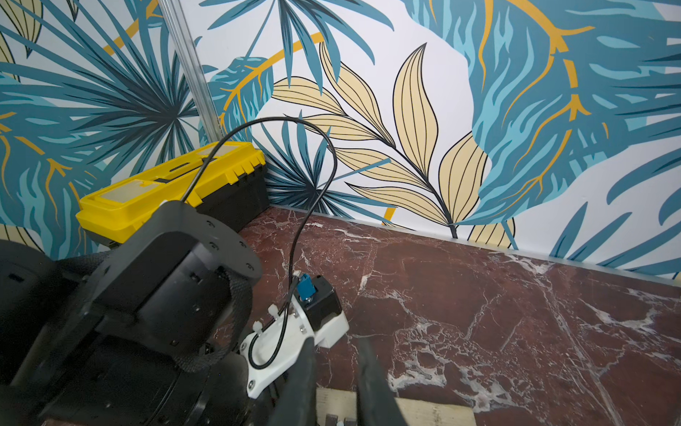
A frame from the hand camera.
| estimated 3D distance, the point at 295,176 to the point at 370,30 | 36.6 centimeters |
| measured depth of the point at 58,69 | 43.6 centimeters |
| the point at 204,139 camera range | 70.9 centimeters |
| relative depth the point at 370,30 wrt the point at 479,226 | -7.8 centimeters |
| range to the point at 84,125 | 48.0 centimeters |
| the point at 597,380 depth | 29.8 centimeters |
